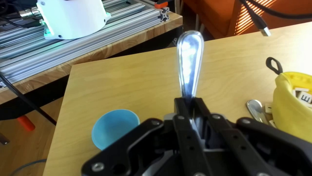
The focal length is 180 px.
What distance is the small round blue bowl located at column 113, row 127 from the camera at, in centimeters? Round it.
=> 28 centimeters.
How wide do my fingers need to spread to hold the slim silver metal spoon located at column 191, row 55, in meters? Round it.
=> 0.02 meters.
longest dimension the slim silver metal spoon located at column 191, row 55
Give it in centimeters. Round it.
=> 6 centimeters.
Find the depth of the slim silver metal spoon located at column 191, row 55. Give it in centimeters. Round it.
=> 16 centimeters.
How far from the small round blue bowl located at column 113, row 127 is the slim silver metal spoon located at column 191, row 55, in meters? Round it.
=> 0.18 meters.
